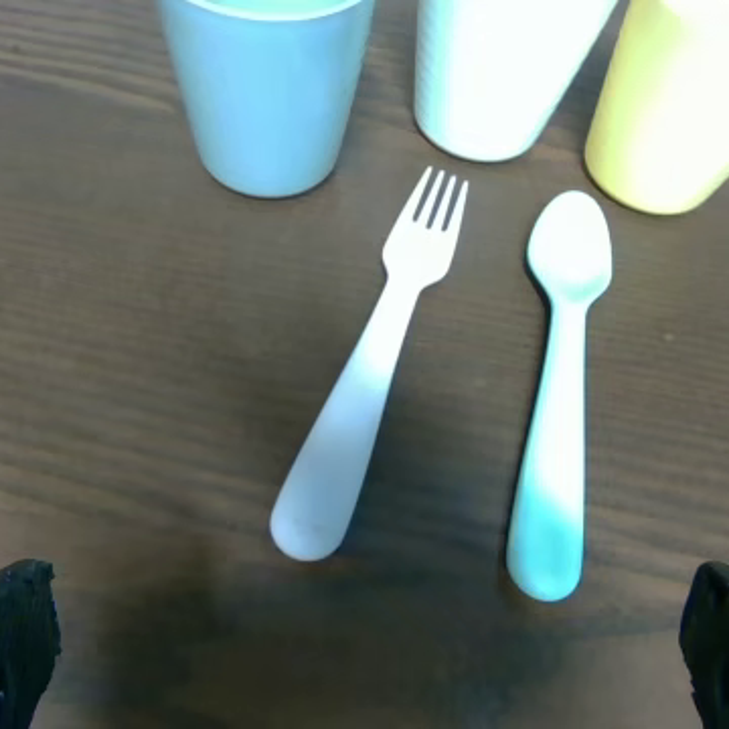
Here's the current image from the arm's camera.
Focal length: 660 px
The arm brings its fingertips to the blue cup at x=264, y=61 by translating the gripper 29 mm to the left, 68 mm up and 148 mm forward.
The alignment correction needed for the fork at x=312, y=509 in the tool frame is 13 mm to the left and 51 mm down.
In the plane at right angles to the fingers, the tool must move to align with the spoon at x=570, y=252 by 81 mm to the right and 0 mm up.
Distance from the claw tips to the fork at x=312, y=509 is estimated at 100 mm.
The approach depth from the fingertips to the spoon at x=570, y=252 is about 176 mm.
